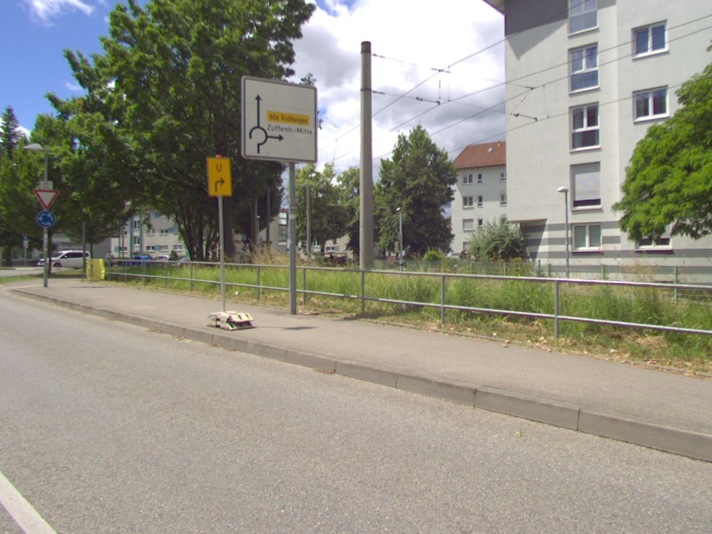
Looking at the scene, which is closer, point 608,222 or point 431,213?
point 608,222

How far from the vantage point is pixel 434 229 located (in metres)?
50.8

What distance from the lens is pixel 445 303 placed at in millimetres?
9219

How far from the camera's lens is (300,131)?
11306 mm

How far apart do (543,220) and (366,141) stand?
1588 cm

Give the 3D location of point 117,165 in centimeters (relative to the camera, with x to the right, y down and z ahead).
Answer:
(-977, -406, 2415)

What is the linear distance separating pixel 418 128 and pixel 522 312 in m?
55.2

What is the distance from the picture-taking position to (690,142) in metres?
17.4

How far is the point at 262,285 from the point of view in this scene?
15458 mm

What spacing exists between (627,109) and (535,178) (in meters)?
5.21

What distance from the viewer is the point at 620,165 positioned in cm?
2483

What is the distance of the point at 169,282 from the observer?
2048 centimetres

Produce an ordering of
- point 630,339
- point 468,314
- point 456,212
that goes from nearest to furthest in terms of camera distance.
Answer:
point 630,339, point 468,314, point 456,212

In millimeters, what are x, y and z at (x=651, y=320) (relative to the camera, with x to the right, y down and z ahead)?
(4035, 711, 7807)

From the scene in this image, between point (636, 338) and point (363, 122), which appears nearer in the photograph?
point (636, 338)

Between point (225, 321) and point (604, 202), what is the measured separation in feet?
70.0

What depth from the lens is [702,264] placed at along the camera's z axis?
74.2 ft

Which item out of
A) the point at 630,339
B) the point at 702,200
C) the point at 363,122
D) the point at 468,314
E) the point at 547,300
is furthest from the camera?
the point at 702,200

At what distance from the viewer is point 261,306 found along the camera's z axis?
12964 millimetres

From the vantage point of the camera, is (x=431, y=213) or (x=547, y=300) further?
(x=431, y=213)

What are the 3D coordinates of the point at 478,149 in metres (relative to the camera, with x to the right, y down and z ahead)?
(15.93, -14.82, 74.26)

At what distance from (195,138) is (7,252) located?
49921 millimetres

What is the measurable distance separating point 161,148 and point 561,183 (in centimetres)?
1801
